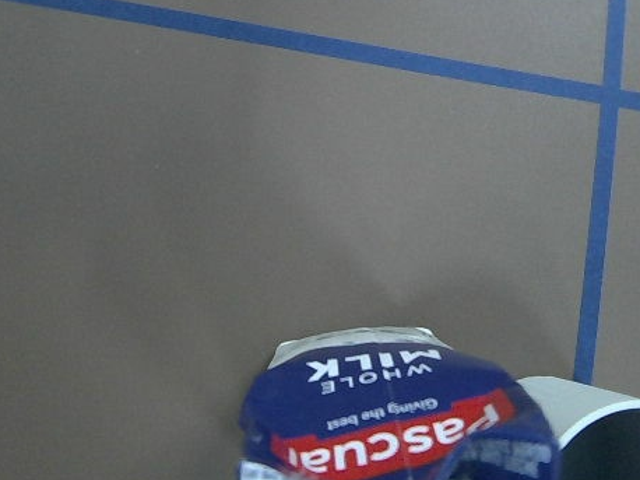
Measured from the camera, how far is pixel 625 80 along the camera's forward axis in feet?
1.107

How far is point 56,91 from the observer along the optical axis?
32.5 cm

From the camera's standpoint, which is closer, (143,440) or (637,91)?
(143,440)

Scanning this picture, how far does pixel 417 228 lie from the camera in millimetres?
327

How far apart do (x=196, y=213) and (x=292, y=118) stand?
6.8 centimetres

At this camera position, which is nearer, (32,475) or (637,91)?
(32,475)

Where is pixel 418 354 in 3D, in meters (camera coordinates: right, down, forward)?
(0.032, 0.037, 0.212)

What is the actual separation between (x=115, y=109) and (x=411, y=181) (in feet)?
0.500

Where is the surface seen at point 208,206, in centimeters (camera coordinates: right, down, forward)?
(-5.5, -1.7, 32.4)

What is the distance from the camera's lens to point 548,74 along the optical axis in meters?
0.336

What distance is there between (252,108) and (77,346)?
0.467 ft

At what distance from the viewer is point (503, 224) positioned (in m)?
0.329

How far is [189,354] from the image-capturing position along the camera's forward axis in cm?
31.9

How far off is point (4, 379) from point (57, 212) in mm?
82

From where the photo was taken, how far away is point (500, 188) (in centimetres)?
33.1

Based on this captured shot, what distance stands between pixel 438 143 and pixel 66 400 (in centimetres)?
21.9

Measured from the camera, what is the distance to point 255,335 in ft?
1.052

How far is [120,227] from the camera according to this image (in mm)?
321

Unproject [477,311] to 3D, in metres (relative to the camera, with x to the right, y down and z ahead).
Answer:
(0.079, 0.036, 0.326)

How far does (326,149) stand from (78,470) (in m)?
0.192
